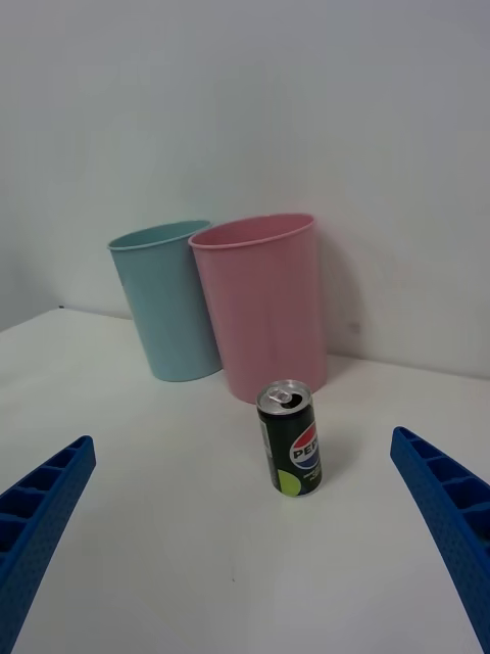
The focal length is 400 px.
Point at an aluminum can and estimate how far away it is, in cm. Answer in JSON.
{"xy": [291, 438], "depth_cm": 36.1}
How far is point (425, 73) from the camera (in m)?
0.411
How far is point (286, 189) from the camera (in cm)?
55.9
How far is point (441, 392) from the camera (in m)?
0.495
